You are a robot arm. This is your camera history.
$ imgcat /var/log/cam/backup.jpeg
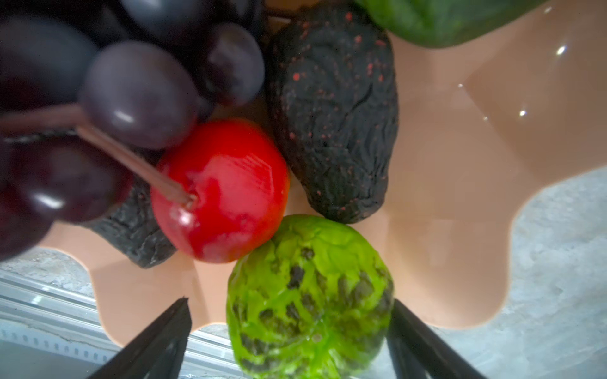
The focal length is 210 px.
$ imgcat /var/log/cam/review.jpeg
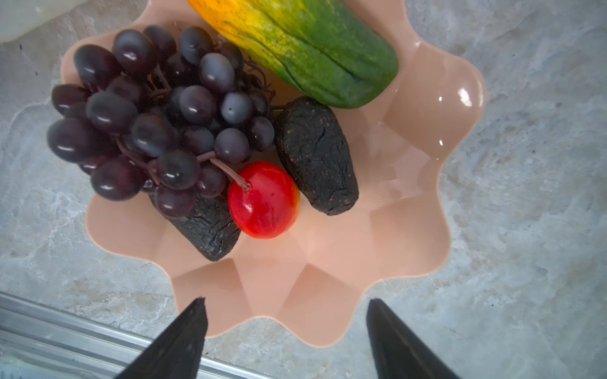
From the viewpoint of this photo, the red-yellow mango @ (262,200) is 128 mm away.
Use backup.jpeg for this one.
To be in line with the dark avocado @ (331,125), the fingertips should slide 13 mm right.
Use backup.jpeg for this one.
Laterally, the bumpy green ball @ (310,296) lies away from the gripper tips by 6 mm right.
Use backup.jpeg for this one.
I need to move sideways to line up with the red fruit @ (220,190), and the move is 21 mm left.
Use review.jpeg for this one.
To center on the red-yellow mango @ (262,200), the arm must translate left.
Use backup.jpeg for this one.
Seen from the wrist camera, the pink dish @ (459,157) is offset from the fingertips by 81 mm right.
